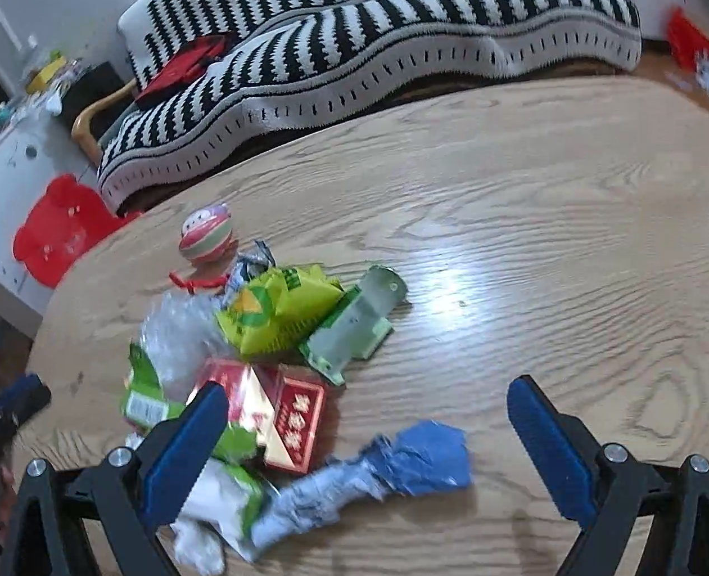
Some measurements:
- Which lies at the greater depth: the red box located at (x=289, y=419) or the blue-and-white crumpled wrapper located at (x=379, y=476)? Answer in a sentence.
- Depth comparison of the red box located at (x=289, y=419) and the blue-and-white crumpled wrapper located at (x=379, y=476): the farther is the red box.
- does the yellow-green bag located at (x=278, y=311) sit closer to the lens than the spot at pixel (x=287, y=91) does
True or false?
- True
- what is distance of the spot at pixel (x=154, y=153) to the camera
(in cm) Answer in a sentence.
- The spot at pixel (x=154, y=153) has a depth from the camera of 77.3 cm.
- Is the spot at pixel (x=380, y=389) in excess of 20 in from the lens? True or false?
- False
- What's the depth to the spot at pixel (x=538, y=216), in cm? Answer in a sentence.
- Seen from the camera, the spot at pixel (x=538, y=216) lies at a depth of 23.3 cm.
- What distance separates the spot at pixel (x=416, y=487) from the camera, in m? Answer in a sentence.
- Looking through the camera, the spot at pixel (x=416, y=487) is about 0.142 m away.
